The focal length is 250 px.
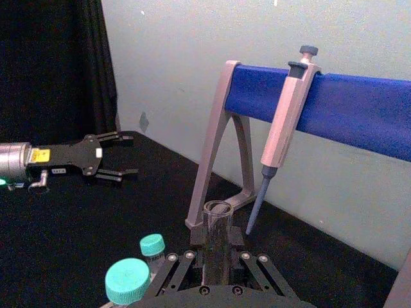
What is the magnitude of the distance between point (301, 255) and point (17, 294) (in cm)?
39.1

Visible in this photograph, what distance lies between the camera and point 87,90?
0.956m

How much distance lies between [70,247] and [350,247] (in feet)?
1.453

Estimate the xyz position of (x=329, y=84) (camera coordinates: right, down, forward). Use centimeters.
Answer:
(13.4, -7.4, 26.8)

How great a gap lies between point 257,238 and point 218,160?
24.0cm

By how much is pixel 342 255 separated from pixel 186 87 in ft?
1.590

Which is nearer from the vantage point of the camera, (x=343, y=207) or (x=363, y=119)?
(x=363, y=119)

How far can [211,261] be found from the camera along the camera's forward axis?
0.143 metres

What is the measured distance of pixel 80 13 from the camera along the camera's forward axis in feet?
2.829

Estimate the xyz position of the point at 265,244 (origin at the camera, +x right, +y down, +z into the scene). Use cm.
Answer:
(9.9, 14.5, 40.5)

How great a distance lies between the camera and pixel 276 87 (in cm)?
31.6

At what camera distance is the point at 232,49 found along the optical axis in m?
0.498

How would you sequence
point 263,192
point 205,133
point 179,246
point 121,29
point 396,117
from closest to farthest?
point 396,117 < point 263,192 < point 179,246 < point 205,133 < point 121,29

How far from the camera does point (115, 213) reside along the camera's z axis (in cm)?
47.2

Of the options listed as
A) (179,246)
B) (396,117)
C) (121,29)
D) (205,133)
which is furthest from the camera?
(121,29)

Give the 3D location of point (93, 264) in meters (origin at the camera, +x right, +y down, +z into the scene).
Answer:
(-0.160, 0.160, 0.363)

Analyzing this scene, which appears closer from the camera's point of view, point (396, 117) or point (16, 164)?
point (396, 117)

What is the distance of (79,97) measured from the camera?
95.6 centimetres

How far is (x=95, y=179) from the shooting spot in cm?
36.8

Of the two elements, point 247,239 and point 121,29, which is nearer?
point 247,239

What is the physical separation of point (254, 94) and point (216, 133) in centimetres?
8.1

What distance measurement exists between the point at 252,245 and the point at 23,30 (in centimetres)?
91.5

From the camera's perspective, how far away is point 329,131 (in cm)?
26.9
